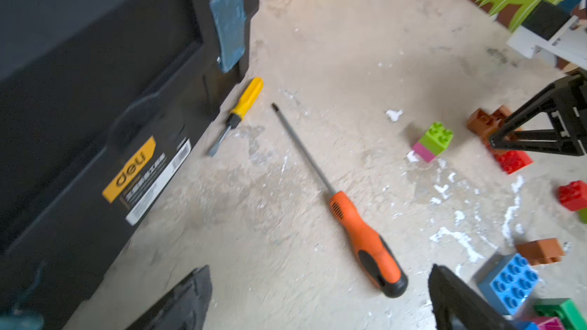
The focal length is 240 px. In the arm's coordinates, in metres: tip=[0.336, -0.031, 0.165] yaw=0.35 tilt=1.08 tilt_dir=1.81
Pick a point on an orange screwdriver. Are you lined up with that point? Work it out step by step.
Orange screwdriver: pixel (373, 254)
Spot straight below the gripper: (289, 302)
Offset right in the picture ≈ 0.075 m
Offset up in the picture ≈ 0.037 m
Picture right, in the arm's axes = (cos(yaw), sin(yaw)) = (cos(0.35), sin(0.35)) = (0.939, 0.343)
Picture up, in the arm's axes = (-sin(yaw), cos(yaw)) = (-0.343, 0.939)
Move = offset right × picture right + offset up × picture up = 0.075 × (0.939, 0.343) + 0.037 × (-0.343, 0.939) = (0.058, 0.060) m
New position = tip + move = (0.336, -0.031) + (0.058, 0.060) = (0.394, 0.029) m
Distance to move = √(0.058² + 0.060²) = 0.083 m
Lined up (within 0.02 m)? 0.083 ≥ 0.02, so no
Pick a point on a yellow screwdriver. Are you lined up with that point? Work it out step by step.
Yellow screwdriver: pixel (252, 92)
Spot straight below the gripper: (289, 302)
Offset right in the picture ≈ -0.070 m
Offset up in the picture ≈ 0.222 m
Picture right, in the arm's axes = (cos(yaw), sin(yaw)) = (cos(0.35), sin(0.35)) = (0.939, 0.343)
Picture up, in the arm's axes = (-sin(yaw), cos(yaw)) = (-0.343, 0.939)
Move = offset right × picture right + offset up × picture up = -0.070 × (0.939, 0.343) + 0.222 × (-0.343, 0.939) = (-0.142, 0.184) m
New position = tip + move = (0.336, -0.031) + (-0.142, 0.184) = (0.194, 0.153) m
Distance to move = √((-0.142)² + 0.184²) = 0.232 m
Lined up (within 0.02 m)? 0.232 ≥ 0.02, so no
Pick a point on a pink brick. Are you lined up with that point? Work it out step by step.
Pink brick: pixel (424, 153)
Spot straight below the gripper: (289, 302)
Offset right in the picture ≈ 0.178 m
Offset up in the picture ≈ 0.172 m
Picture right, in the arm's axes = (cos(yaw), sin(yaw)) = (cos(0.35), sin(0.35)) = (0.939, 0.343)
Picture up, in the arm's axes = (-sin(yaw), cos(yaw)) = (-0.343, 0.939)
Move = offset right × picture right + offset up × picture up = 0.178 × (0.939, 0.343) + 0.172 × (-0.343, 0.939) = (0.108, 0.223) m
New position = tip + move = (0.336, -0.031) + (0.108, 0.223) = (0.444, 0.192) m
Distance to move = √(0.108² + 0.223²) = 0.248 m
Lined up (within 0.02 m)? 0.248 ≥ 0.02, so no
